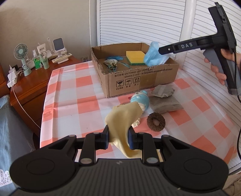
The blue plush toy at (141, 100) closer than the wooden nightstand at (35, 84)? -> yes
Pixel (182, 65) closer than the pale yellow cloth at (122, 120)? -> no
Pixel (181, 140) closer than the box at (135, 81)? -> yes
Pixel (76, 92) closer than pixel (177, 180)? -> no
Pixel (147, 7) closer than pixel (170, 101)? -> no
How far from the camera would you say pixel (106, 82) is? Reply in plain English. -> Roughly 260 mm from the viewpoint.
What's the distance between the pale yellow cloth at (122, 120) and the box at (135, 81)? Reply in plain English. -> The distance is about 177 mm.
